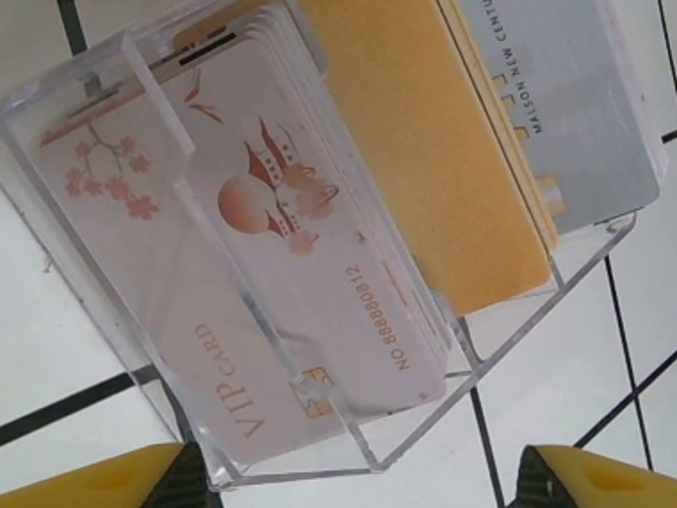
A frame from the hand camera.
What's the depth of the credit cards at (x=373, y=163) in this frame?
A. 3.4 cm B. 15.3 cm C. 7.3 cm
B. 15.3 cm
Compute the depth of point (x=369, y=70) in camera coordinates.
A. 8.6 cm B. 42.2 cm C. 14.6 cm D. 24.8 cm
C. 14.6 cm
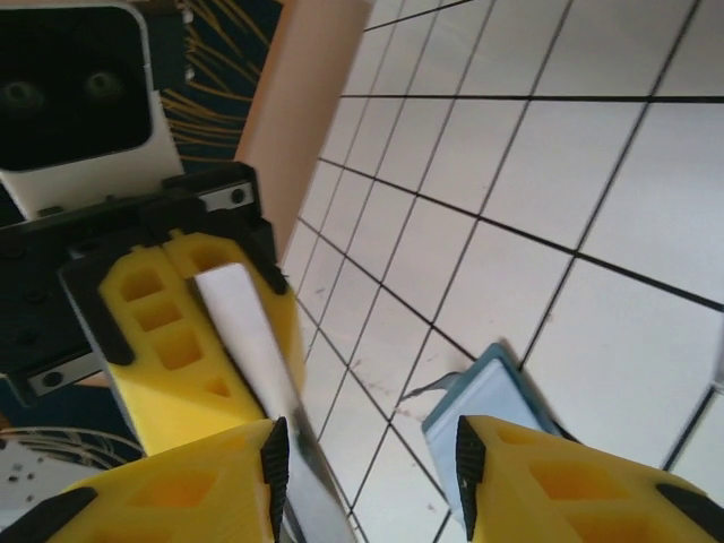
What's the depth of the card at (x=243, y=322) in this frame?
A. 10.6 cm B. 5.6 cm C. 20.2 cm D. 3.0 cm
A. 10.6 cm
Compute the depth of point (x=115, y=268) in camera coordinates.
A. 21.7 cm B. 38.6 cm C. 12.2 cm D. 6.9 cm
C. 12.2 cm
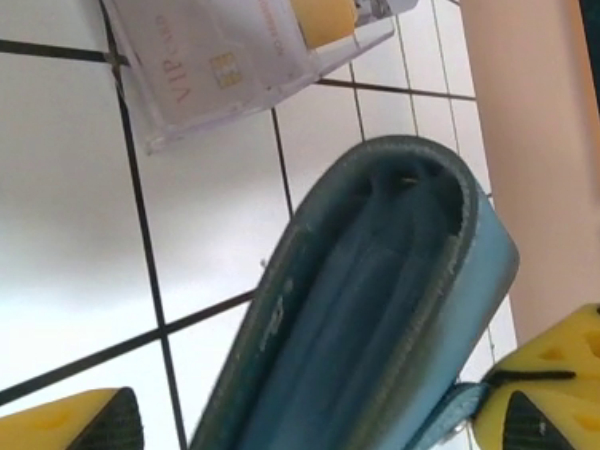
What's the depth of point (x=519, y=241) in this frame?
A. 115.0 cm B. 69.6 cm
B. 69.6 cm
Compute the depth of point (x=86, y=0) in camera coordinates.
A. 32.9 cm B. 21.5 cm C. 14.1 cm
B. 21.5 cm
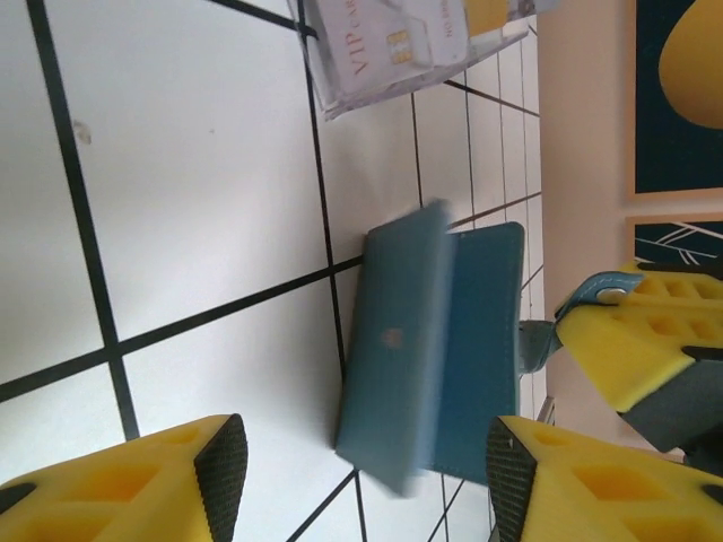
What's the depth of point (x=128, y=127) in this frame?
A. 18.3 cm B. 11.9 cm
B. 11.9 cm
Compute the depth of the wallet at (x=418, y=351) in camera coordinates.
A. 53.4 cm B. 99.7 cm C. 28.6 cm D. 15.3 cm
D. 15.3 cm
